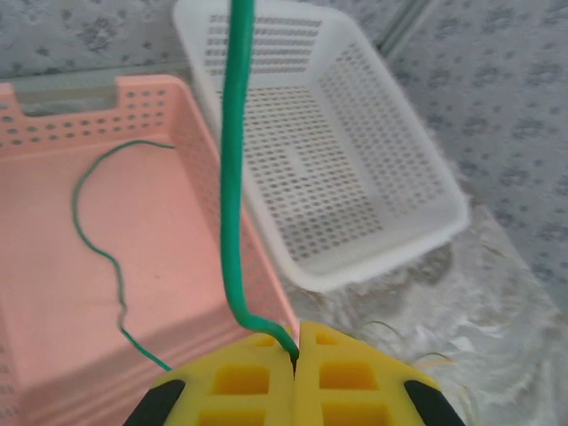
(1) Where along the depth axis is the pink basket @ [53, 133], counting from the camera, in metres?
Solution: 0.333 metres
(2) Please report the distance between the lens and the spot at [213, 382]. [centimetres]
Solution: 6.5 centimetres
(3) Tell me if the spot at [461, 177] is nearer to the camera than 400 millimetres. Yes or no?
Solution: no
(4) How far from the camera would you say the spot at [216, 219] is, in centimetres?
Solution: 36.3 centimetres
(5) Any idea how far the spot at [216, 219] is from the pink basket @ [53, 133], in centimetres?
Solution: 17.7 centimetres
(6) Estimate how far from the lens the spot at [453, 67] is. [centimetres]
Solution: 64.2 centimetres
